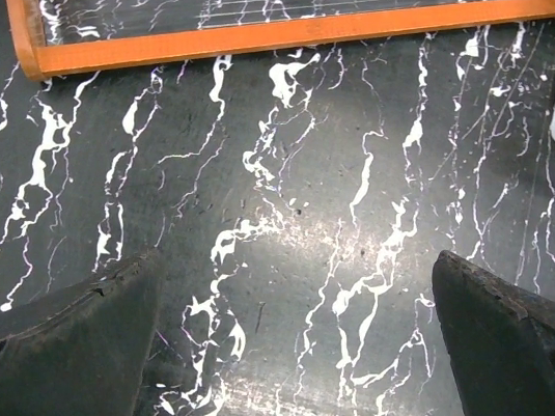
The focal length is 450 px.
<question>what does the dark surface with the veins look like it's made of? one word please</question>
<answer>marble</answer>
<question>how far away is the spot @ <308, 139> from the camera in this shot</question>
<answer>About 382 millimetres</answer>
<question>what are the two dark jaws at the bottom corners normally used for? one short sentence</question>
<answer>they're used to grip and pick things up.</answer>
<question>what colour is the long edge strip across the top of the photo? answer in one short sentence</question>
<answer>the strip is orange.</answer>
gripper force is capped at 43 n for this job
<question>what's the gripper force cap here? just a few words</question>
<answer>43 n</answer>
